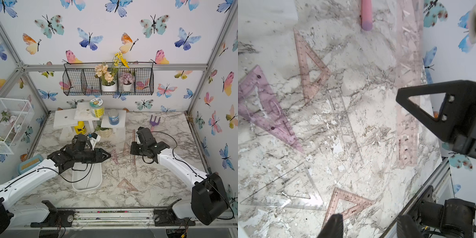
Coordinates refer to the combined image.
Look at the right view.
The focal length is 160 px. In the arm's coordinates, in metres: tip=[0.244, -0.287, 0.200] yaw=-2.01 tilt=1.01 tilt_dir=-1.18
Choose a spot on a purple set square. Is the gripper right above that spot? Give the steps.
Purple set square: pixel (260, 106)
Going straight down, the gripper lands at: (273, 192)
Error right in the picture: about -0.029 m
Error up in the picture: about 0.108 m
Picture right, in the arm's axes = (cos(yaw), sin(yaw)) = (cos(-2.01), sin(-2.01)) = (-0.425, -0.905)
Picture up, in the arm's axes = (-sin(yaw), cos(yaw)) = (0.905, -0.425)
Move = error right * picture right + error up * picture up = -0.029 * (-0.425, -0.905) + 0.108 * (0.905, -0.425) = (0.110, -0.020) m
Target = tip + move = (0.244, -0.287) + (0.110, -0.020) = (0.354, -0.307) m
Length of the move = sqrt(0.110^2 + (-0.020)^2) = 0.112 m
Lined up (within 0.02 m)? 0.112 >= 0.02, so no
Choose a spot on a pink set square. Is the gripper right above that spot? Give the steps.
Pink set square: pixel (311, 70)
Going straight down, the gripper lands at: (273, 192)
Error right in the picture: about 0.035 m
Error up in the picture: about 0.186 m
Picture right, in the arm's axes = (cos(yaw), sin(yaw)) = (cos(-2.01), sin(-2.01)) = (-0.425, -0.905)
Picture up, in the arm's axes = (-sin(yaw), cos(yaw)) = (0.905, -0.425)
Move = error right * picture right + error up * picture up = 0.035 * (-0.425, -0.905) + 0.186 * (0.905, -0.425) = (0.153, -0.111) m
Target = tip + move = (0.244, -0.287) + (0.153, -0.111) = (0.397, -0.398) m
Length of the move = sqrt(0.153^2 + (-0.111)^2) = 0.189 m
Lined up (within 0.02 m)? 0.189 >= 0.02, so no
